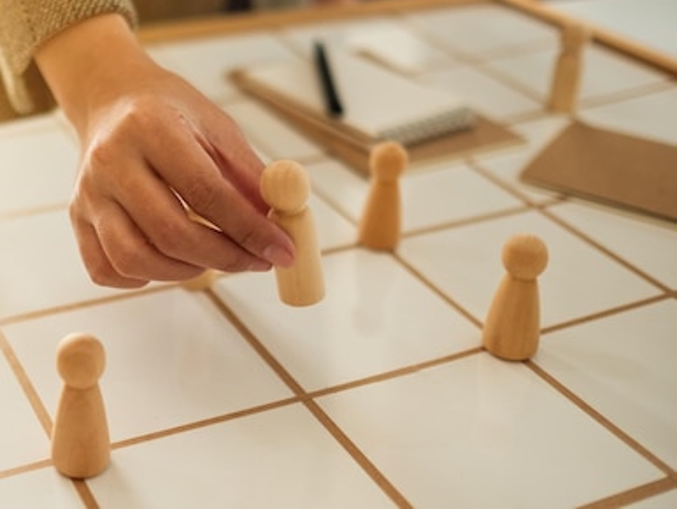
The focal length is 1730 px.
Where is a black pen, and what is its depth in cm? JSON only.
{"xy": [327, 81], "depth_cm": 112.5}
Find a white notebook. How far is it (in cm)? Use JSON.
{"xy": [365, 99], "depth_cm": 111.8}
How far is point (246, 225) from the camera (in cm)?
80.8
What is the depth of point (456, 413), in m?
0.827
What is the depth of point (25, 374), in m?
0.848
